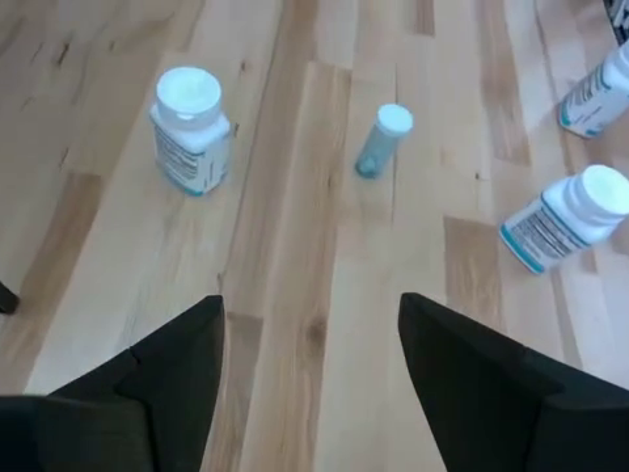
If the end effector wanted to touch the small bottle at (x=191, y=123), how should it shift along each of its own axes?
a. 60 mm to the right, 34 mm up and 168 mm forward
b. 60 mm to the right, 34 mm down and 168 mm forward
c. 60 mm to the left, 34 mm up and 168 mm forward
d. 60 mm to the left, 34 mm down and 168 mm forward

c. 60 mm to the left, 34 mm up and 168 mm forward

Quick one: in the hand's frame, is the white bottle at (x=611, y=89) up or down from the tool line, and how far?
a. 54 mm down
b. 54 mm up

b. 54 mm up

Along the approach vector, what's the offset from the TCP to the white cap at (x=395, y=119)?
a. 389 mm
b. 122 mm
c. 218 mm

c. 218 mm

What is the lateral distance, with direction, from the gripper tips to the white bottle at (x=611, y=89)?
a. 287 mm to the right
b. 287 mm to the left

a. 287 mm to the right

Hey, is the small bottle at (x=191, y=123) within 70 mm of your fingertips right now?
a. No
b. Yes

a. No

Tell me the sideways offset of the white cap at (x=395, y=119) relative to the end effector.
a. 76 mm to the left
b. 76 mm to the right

b. 76 mm to the right

